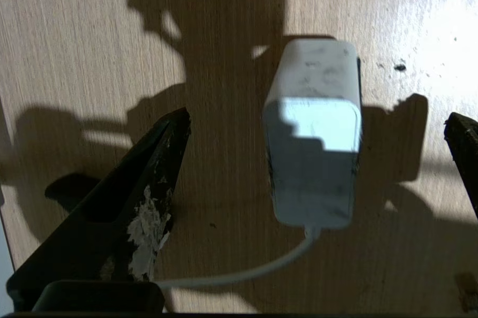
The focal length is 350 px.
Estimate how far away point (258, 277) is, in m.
0.20
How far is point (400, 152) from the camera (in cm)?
16.4
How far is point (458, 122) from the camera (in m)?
0.13
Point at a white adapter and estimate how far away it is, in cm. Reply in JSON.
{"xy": [313, 101], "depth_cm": 10.8}
